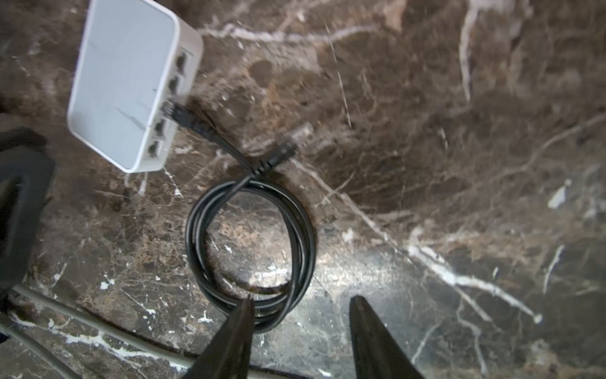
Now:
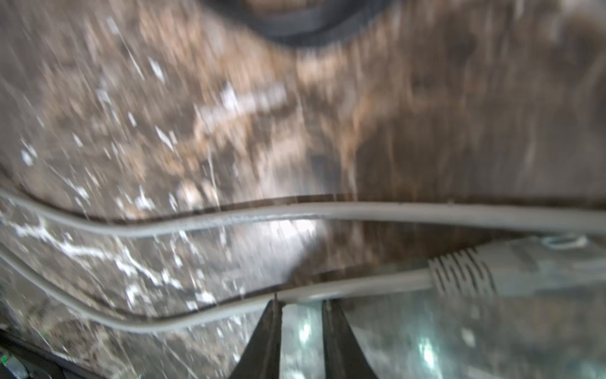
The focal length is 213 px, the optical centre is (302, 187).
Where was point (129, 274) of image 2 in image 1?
[179, 369]
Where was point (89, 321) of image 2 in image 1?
out of view
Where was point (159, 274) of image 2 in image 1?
hidden
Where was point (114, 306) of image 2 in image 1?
out of view
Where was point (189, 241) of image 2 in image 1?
hidden
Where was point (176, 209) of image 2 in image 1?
hidden
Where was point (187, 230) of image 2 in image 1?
hidden
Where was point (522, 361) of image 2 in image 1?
out of view
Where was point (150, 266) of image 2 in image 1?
hidden
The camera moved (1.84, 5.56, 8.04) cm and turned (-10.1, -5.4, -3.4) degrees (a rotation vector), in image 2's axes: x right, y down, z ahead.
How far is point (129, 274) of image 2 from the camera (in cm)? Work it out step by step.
Same point in image 1: (179, 369)
Lens distortion: small, but non-square pixels can throw off triangulation
Estimated depth ≈ 14.5 cm
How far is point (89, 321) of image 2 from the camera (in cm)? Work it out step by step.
Same point in image 1: out of view, so can't triangulate
Estimated depth ≈ 19.3 cm
